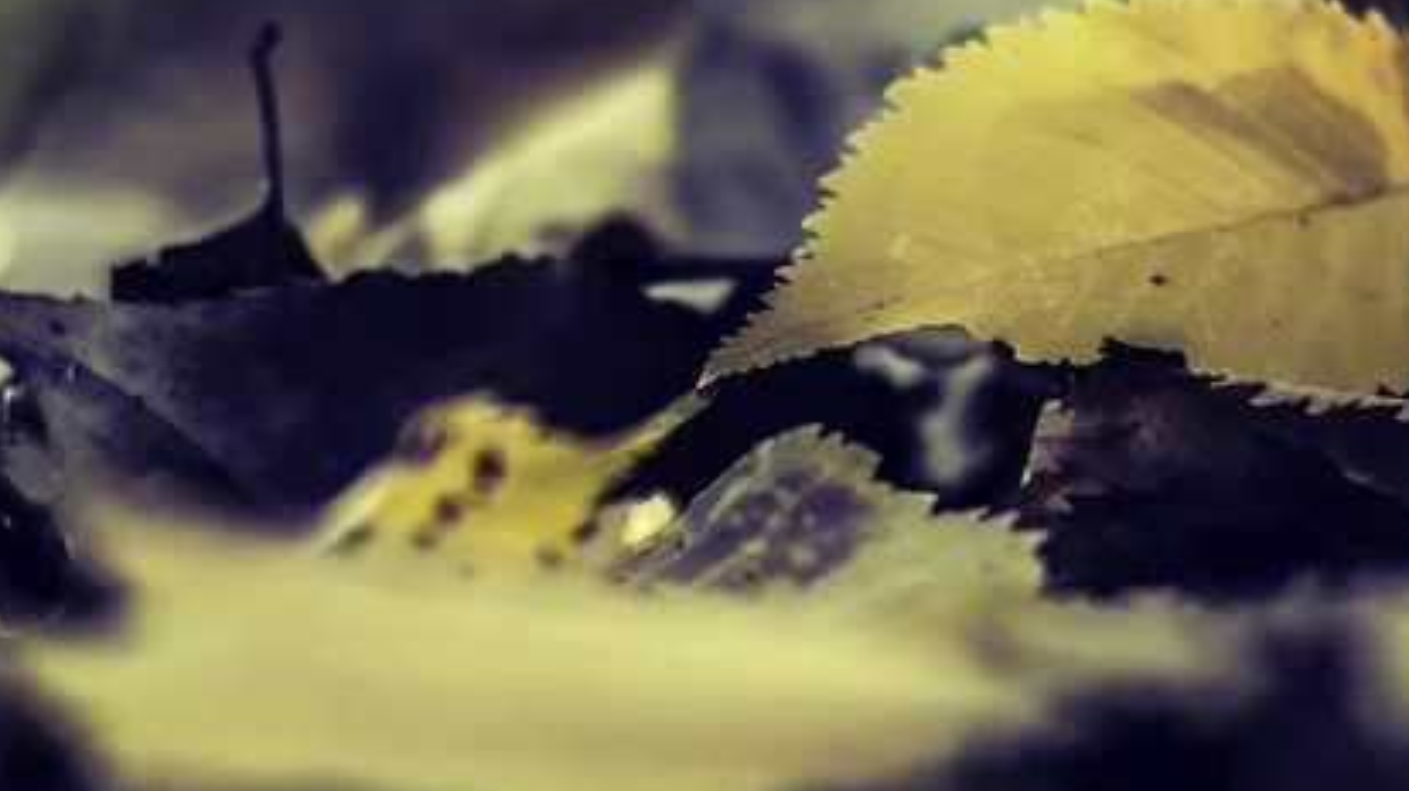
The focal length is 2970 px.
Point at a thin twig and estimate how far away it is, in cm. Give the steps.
Location: (271, 117)
Opposite edges: (264, 22), (274, 219)
Apparent size = √((274 - 264)² + (219 - 22)²) = 197 px
True size ≈ 1.5 cm
Depth = focal length × true size / apparent size = 2970 × 1.5 / 197 = 22.6 cm
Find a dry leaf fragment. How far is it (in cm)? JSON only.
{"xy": [1192, 202], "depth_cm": 19.9}
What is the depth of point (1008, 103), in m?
0.205
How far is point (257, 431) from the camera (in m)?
0.203
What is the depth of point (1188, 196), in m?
0.200
